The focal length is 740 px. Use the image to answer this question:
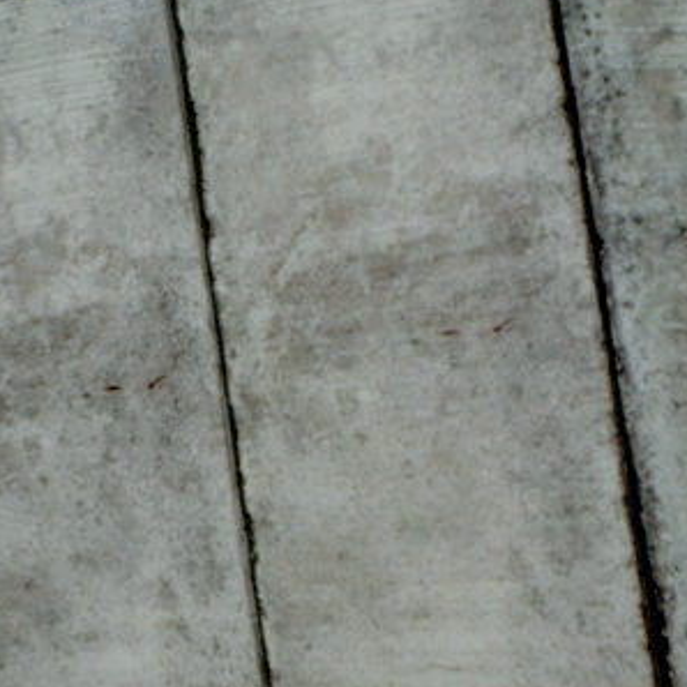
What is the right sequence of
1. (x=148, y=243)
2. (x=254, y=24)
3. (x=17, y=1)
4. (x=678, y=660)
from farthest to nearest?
(x=17, y=1), (x=148, y=243), (x=254, y=24), (x=678, y=660)

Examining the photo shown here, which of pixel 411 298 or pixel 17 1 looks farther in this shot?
pixel 17 1

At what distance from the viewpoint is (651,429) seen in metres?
2.00

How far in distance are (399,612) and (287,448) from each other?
62 centimetres

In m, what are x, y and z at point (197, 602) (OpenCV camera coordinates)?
(-0.46, 0.85, 2.56)

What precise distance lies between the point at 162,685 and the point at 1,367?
124cm

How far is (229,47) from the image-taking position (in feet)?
8.02

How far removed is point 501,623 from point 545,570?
21 cm

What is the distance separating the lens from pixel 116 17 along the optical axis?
2597 mm

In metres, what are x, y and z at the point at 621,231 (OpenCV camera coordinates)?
(0.80, -0.32, 2.01)

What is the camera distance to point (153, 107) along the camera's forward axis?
2.56 m

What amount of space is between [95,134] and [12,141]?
0.34 m

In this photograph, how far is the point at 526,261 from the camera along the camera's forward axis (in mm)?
2109

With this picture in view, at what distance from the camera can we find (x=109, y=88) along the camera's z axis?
2.62 meters

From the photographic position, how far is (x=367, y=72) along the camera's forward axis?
2271 millimetres

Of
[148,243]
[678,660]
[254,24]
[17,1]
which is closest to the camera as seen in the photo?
[678,660]

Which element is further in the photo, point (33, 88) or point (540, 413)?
point (33, 88)

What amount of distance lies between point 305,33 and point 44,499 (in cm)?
183

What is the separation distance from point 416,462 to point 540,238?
2.54ft

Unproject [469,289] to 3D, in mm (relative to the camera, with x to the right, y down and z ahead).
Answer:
(386, -166, 2177)

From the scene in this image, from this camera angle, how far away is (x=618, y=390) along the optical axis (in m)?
2.03

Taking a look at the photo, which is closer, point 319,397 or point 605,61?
point 605,61

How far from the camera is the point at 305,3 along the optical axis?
2.34 meters
